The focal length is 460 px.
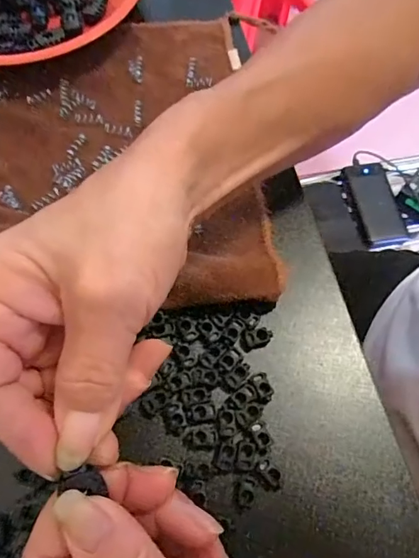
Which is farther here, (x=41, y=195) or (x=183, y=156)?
(x=41, y=195)

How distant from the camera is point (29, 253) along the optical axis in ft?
0.486

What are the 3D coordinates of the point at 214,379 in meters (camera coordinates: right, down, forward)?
(0.002, 0.054, 0.249)

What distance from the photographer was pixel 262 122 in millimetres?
217

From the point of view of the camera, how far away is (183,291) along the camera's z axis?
25.3 centimetres

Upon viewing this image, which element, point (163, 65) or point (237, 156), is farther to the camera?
point (163, 65)

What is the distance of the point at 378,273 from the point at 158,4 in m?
0.444

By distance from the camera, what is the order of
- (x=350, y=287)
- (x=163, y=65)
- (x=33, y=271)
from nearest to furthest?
(x=33, y=271), (x=163, y=65), (x=350, y=287)

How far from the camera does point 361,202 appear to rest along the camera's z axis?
818mm

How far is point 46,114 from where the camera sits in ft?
1.034

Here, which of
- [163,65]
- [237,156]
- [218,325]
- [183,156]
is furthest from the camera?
[163,65]

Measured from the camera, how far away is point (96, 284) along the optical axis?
14.6 cm

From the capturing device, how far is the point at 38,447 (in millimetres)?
151

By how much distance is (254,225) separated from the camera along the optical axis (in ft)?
0.962

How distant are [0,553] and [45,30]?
0.338m

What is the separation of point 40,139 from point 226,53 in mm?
149

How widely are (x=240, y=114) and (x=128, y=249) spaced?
0.307 feet

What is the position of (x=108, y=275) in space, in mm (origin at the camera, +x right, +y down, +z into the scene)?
(-33, -1, 147)

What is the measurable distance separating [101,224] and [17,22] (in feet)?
0.894

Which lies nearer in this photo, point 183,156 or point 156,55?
point 183,156

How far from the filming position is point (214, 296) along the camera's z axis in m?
0.254

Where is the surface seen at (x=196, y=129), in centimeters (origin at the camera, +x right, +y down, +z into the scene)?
(-0.6, -6.2, 19.2)

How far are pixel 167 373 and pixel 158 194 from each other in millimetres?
113
